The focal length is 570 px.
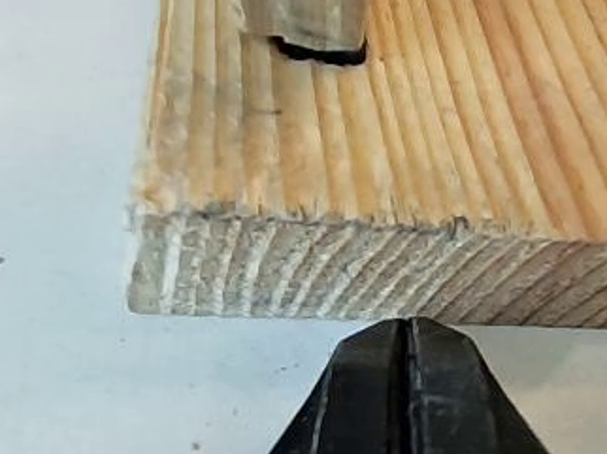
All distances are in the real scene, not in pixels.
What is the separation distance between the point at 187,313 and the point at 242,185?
2.7 centimetres

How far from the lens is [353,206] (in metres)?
0.079

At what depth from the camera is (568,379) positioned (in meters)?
0.096

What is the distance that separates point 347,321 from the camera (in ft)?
0.316

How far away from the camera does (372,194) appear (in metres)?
0.080

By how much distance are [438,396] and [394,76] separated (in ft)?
0.177

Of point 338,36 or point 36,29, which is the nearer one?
point 338,36

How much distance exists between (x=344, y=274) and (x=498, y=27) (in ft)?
0.195

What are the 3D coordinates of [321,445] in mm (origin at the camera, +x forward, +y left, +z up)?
(65, -2, -26)

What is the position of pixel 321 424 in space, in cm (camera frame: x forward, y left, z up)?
(6.9, -0.2, -2.5)

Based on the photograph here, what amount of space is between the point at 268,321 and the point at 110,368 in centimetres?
2.5

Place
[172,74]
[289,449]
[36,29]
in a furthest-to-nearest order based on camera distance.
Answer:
[36,29]
[172,74]
[289,449]

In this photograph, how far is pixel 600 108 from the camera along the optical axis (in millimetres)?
100

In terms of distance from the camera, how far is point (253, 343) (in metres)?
0.093

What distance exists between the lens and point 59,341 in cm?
9.5

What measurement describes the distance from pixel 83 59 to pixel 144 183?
59mm

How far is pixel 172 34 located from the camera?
97mm

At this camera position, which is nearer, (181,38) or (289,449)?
(289,449)

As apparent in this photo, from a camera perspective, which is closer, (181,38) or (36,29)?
(181,38)

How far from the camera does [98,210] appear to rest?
109mm

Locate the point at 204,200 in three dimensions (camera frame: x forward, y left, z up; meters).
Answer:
(0.077, 0.012, 0.003)

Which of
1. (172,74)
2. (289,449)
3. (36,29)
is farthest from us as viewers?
(36,29)
